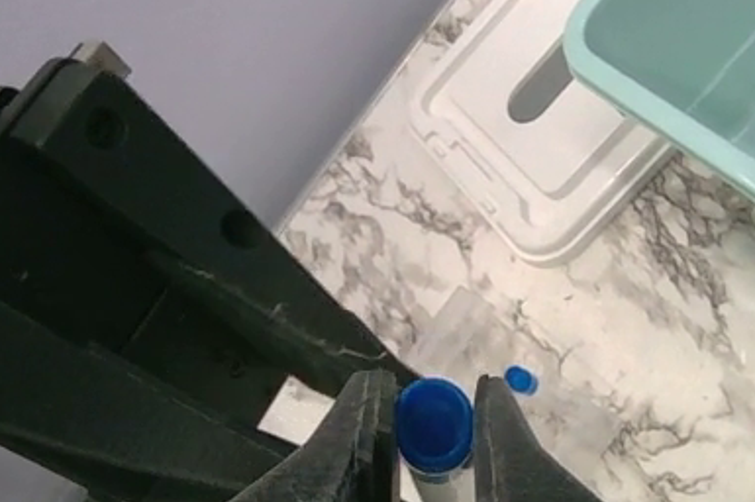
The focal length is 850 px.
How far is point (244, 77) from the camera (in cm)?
69.0
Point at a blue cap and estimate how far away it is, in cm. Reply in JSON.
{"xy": [432, 404], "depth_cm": 13.1}
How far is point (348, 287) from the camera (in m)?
0.651
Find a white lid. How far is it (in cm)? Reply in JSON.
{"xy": [548, 165], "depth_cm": 55.9}
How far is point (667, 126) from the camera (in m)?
0.358
